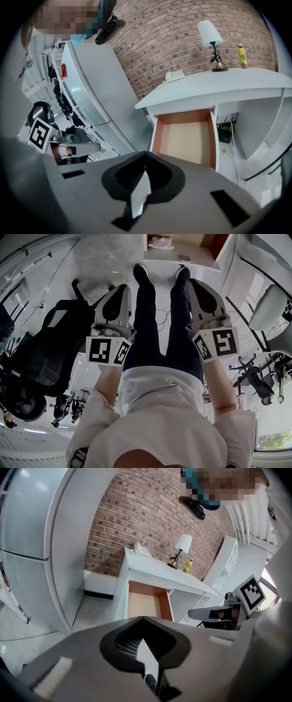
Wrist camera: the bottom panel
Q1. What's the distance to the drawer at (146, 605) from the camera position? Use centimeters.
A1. Roughly 50.7 centimeters from the viewpoint.

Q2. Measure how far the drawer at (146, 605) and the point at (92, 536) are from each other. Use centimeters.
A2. Best guess: 83.9 centimeters.

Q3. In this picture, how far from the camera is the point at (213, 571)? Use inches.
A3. 53.5 inches.

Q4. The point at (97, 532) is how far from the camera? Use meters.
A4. The camera is 0.574 meters from the point at (97, 532).

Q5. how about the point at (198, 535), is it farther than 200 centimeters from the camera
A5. no

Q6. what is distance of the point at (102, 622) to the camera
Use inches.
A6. Looks like 29.4 inches.

